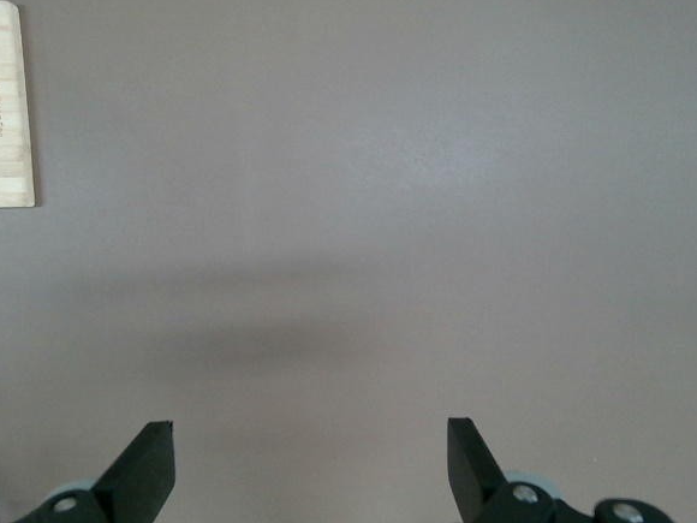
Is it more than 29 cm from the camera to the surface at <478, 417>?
yes

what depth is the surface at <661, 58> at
That's 53.3 cm.

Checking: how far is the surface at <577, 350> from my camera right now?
Close to 57.6 cm.

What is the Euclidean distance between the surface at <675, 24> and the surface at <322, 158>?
~43.1 cm

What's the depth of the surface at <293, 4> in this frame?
Its depth is about 53.1 cm.

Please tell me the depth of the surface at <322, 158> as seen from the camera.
Close to 55.2 cm.

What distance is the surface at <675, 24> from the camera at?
I'd say 52.8 cm.

